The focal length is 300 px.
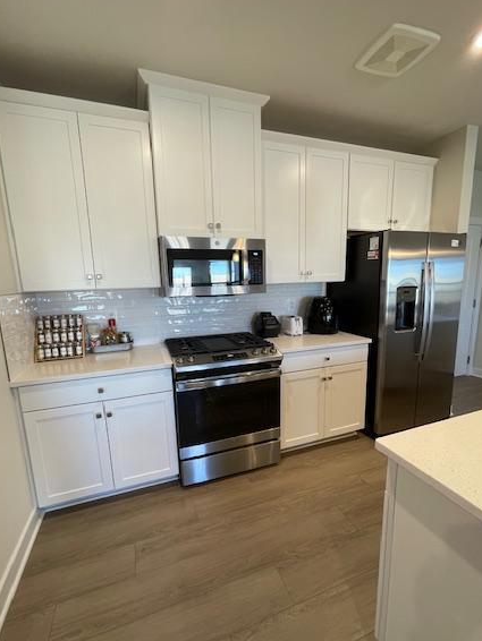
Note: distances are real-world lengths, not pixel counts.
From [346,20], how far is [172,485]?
2.93m

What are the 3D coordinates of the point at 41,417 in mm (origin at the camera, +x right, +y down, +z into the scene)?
(-1169, 572, 1762)

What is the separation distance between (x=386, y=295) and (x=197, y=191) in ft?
5.39

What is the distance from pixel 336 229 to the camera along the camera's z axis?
2.68 meters

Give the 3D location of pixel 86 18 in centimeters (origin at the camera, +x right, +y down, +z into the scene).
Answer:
(-75, -147, 155)

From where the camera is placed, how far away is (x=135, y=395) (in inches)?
76.1

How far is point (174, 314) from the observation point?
2584 mm

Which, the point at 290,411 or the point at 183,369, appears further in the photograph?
the point at 290,411

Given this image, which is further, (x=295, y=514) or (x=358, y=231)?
(x=358, y=231)

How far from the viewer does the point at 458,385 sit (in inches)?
155

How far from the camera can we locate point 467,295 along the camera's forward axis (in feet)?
13.6

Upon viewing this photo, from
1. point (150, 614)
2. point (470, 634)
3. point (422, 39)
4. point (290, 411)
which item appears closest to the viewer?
point (470, 634)

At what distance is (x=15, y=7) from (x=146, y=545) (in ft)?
9.11

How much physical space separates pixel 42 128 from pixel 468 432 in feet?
8.67

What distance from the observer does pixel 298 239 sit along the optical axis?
257 cm

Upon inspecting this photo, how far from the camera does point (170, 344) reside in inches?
93.2

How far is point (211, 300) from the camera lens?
267cm

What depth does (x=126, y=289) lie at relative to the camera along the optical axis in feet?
7.86

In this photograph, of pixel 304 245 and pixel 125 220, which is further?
pixel 304 245

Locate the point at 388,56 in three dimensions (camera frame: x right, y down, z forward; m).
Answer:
(0.85, -1.52, 1.82)

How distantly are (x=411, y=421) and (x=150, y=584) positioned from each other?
241 centimetres

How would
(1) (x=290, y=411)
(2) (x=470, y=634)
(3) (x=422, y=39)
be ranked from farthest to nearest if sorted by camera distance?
(1) (x=290, y=411) → (3) (x=422, y=39) → (2) (x=470, y=634)

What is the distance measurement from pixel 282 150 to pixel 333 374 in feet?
5.97
